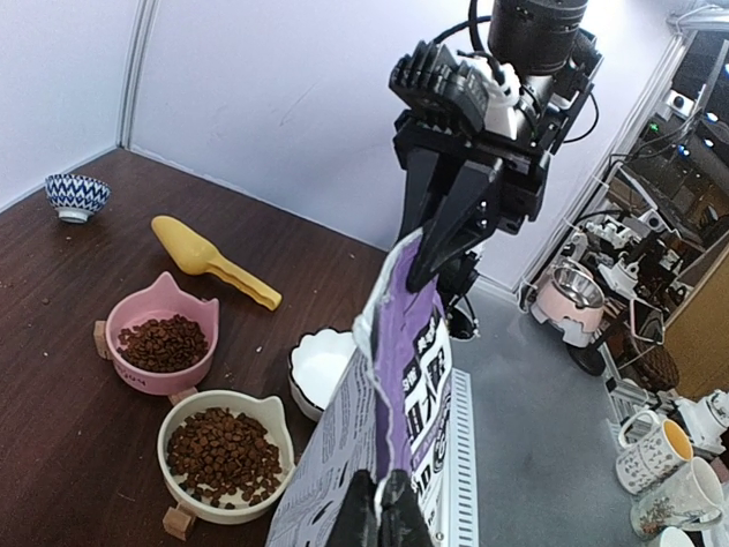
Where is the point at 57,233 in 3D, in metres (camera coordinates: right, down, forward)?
(-0.484, -0.067, 0.479)

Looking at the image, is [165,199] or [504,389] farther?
[165,199]

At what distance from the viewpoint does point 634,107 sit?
0.594 m

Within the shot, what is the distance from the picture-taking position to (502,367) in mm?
630

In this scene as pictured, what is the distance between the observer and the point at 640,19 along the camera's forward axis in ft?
1.654

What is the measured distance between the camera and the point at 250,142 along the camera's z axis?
0.774 meters

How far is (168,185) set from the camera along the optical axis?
69.5 centimetres

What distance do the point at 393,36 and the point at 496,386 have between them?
2.115ft

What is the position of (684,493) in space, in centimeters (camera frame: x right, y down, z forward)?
(45.8, 31.2, 36.0)

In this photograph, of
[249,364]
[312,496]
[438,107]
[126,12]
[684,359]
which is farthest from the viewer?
[684,359]

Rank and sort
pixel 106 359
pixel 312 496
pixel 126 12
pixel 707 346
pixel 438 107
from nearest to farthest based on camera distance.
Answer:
pixel 438 107, pixel 312 496, pixel 106 359, pixel 126 12, pixel 707 346

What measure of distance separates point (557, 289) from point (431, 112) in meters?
0.664

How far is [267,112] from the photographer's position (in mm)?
737

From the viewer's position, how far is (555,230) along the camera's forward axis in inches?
30.20

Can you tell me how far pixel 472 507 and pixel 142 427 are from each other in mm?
384

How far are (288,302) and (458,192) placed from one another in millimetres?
406

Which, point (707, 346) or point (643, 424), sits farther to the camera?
point (707, 346)

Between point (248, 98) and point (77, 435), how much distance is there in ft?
2.223

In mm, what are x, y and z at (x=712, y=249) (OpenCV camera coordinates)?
(2849, -226, 2295)

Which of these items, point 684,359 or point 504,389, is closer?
point 504,389

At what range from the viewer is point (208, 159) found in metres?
0.805

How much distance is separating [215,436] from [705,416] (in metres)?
1.032

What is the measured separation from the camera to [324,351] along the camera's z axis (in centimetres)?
49.1
